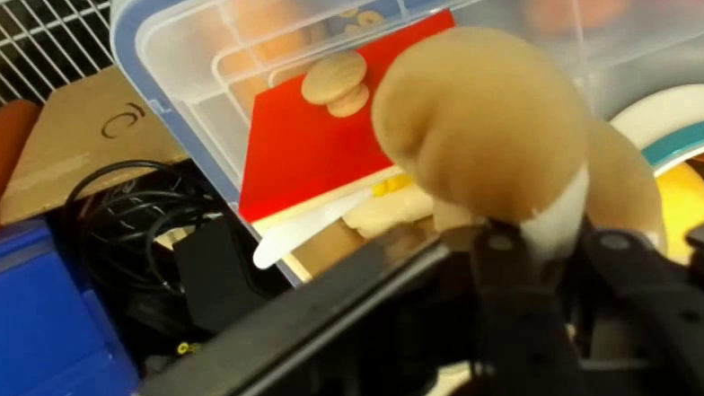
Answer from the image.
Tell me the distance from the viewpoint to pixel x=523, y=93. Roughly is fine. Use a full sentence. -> The picture puts pixel x=523, y=93 at a depth of 15 cm.
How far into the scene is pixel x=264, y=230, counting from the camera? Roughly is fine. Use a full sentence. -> From where the picture was taken, pixel x=264, y=230 is about 30 cm away.
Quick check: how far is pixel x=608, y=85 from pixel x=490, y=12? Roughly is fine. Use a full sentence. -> distance from pixel x=608, y=85 to pixel x=490, y=12 is roughly 9 cm
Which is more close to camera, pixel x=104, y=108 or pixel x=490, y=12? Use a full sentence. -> Of pixel x=104, y=108 and pixel x=490, y=12, the lower depth value goes to pixel x=490, y=12.
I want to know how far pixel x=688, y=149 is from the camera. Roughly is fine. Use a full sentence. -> The depth of pixel x=688, y=149 is 34 cm.
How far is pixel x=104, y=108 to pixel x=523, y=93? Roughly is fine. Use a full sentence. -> Measured in 3D, the distance from pixel x=104, y=108 to pixel x=523, y=93 is 62 cm.
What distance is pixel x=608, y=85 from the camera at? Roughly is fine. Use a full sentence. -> From the lens, pixel x=608, y=85 is about 38 cm away.
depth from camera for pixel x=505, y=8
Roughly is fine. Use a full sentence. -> Pixel x=505, y=8 sits 34 cm from the camera.
